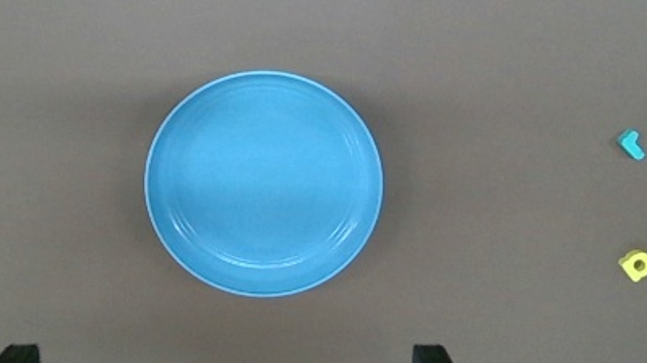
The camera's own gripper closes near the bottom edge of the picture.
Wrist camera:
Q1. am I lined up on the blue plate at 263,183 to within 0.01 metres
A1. no

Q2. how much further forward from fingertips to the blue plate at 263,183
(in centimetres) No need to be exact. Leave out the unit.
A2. 38

